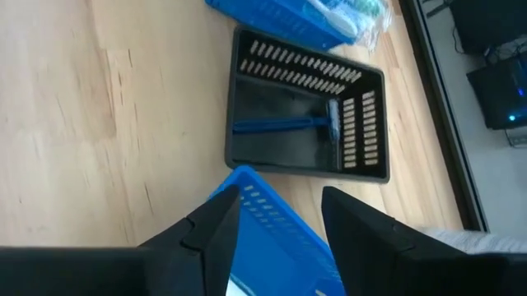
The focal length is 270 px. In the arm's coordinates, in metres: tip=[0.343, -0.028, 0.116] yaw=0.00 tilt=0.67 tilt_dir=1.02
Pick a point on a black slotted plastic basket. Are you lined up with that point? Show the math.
Black slotted plastic basket: at (288, 77)
Where the gripper would land if lowered vertically: (215, 199)
Error right in the image: about 0.066 m
Error up in the image: about 0.118 m
Image right, in the arm's axes = (cos(yaw), sin(yaw)) = (cos(0.00), sin(0.00)) = (1.000, 0.000)
Image up, in the arm's axes = (-sin(yaw), cos(yaw)) = (0.000, 1.000)
Move = error right * image right + error up * image up = 0.066 * (1.000, 0.000) + 0.118 * (0.000, 1.000) = (0.066, 0.118) m
Target = tip + move = (0.343, -0.028) + (0.066, 0.118) = (0.409, 0.090) m
Length of the move = sqrt(0.066^2 + 0.118^2) = 0.135 m
Lined up (within 0.02 m)? 0.135 >= 0.02, so no
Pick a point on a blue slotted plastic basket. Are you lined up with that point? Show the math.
Blue slotted plastic basket: at (284, 265)
Where the gripper would land if lowered vertically: (215, 199)
Error right in the image: about 0.064 m
Error up in the image: about -0.058 m
Image right, in the arm's axes = (cos(yaw), sin(yaw)) = (cos(0.00), sin(0.00)) = (1.000, 0.000)
Image up, in the arm's axes = (-sin(yaw), cos(yaw)) = (0.000, 1.000)
Move = error right * image right + error up * image up = 0.064 * (1.000, 0.000) + (-0.058) * (0.000, 1.000) = (0.064, -0.058) m
Target = tip + move = (0.343, -0.028) + (0.064, -0.058) = (0.407, -0.086) m
Length of the move = sqrt(0.064^2 + (-0.058)^2) = 0.086 m
Lined up (within 0.02 m)? 0.086 >= 0.02, so no
